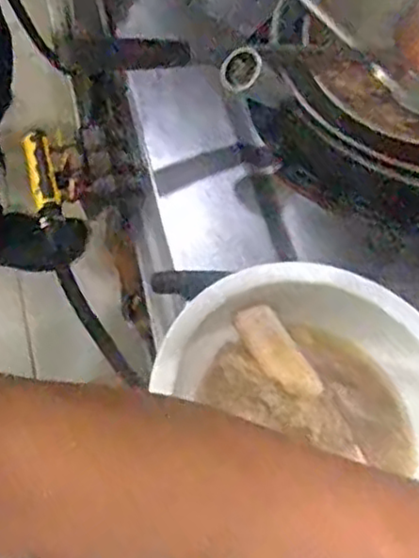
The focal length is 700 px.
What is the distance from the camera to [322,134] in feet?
2.264

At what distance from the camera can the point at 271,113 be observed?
688mm

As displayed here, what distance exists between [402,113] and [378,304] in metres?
0.242

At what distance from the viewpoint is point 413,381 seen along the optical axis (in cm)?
57.2

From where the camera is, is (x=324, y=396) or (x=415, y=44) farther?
(x=415, y=44)

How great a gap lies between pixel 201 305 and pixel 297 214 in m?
0.198

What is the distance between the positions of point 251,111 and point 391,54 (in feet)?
0.673

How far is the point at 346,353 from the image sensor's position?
57.4 cm

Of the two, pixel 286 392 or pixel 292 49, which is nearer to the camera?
pixel 286 392

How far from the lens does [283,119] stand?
688 mm

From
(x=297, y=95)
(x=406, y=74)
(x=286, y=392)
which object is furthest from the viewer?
(x=406, y=74)

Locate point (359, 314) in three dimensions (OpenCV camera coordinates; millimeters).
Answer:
(117, 27, 577)

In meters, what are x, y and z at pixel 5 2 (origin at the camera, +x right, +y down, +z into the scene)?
(-0.198, -0.270, 0.644)

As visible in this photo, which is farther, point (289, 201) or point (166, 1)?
point (166, 1)

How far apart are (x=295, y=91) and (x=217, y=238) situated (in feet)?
0.534

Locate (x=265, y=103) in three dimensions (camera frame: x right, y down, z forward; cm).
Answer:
(5.4, -17.3, 68.5)

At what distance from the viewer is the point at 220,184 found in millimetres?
701

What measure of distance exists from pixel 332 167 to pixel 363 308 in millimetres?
179

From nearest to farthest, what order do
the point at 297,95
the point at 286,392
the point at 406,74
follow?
the point at 286,392 < the point at 297,95 < the point at 406,74

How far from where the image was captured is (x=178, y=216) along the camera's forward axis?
695 millimetres

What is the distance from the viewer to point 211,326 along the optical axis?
55.9 centimetres

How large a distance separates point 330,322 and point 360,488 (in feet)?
0.841

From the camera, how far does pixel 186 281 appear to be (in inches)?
25.93
